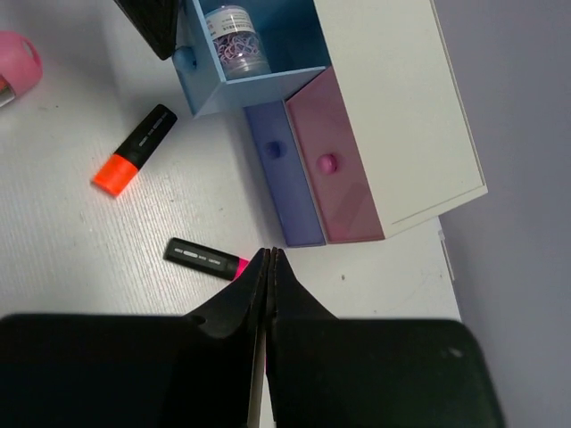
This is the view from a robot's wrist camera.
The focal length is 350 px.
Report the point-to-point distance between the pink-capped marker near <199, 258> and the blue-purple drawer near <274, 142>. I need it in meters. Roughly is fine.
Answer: 0.15 meters
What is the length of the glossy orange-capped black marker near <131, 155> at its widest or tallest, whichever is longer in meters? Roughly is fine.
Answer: 0.11 meters
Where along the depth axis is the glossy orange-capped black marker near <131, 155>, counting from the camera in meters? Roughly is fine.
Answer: 0.33 meters
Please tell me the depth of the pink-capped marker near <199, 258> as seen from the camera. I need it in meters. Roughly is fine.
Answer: 0.36 meters
